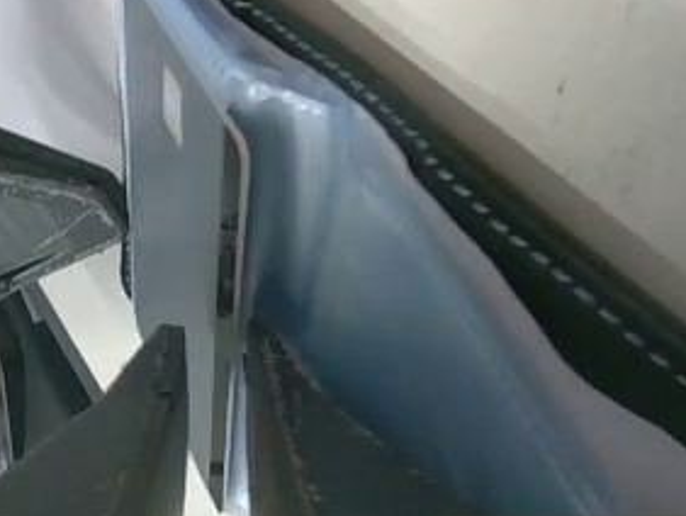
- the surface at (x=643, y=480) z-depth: 3.3 inches
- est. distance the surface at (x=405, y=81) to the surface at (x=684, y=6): 1.7 inches
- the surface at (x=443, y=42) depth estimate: 4.5 inches
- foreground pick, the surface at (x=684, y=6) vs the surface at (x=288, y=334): the surface at (x=684, y=6)
